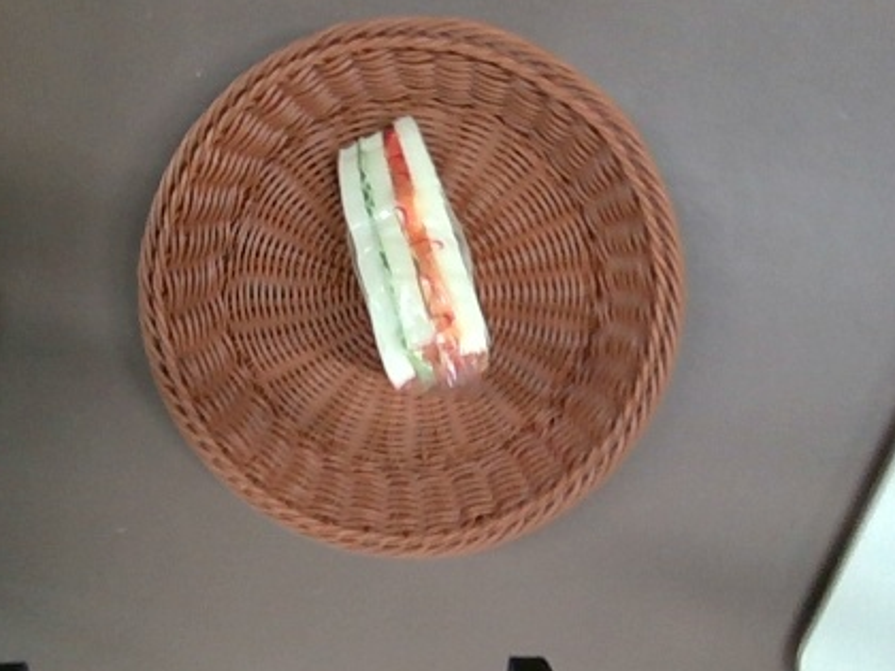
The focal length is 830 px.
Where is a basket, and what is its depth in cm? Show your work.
Location: (237, 401)
Endpoints: (140, 298), (683, 276)
Size in pixels = √((683 − 140)² + (298 − 276)²) = 543 px
Physical size ≈ 29.8 cm
Depth = focal length × physical size ÷ size in pixels = 830 × 29.8 ÷ 543 = 45.6 cm
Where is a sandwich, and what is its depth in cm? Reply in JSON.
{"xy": [414, 263], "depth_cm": 39.8}
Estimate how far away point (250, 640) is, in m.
0.553
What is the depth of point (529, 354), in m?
0.491
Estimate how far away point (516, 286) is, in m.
0.483
